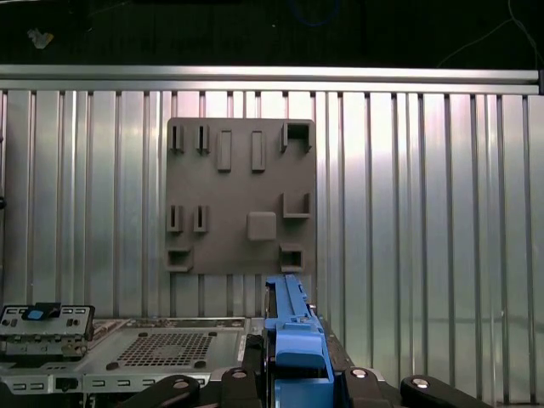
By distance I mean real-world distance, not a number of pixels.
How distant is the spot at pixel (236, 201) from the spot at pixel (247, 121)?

Close to 11.2cm.

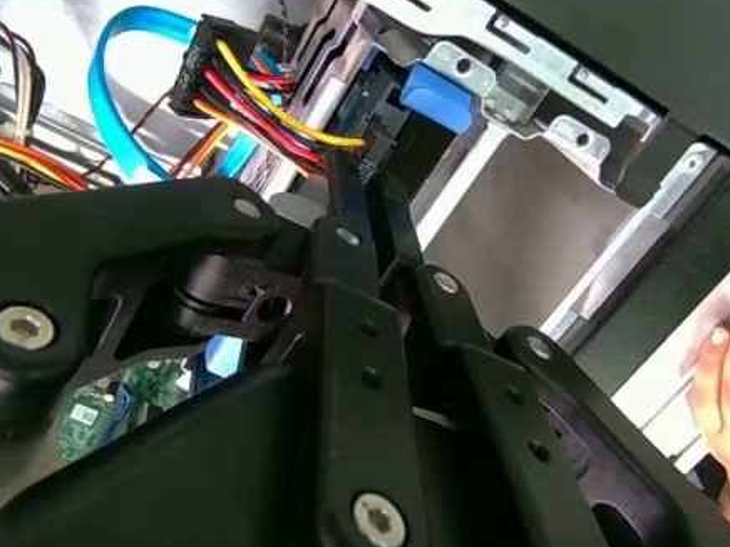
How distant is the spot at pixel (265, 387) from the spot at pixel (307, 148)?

Close to 9.3cm.

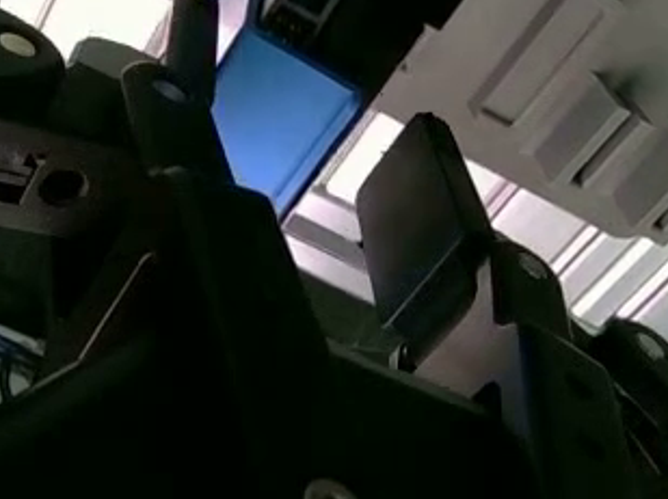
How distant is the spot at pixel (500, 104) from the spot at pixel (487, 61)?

Close to 1.5cm.

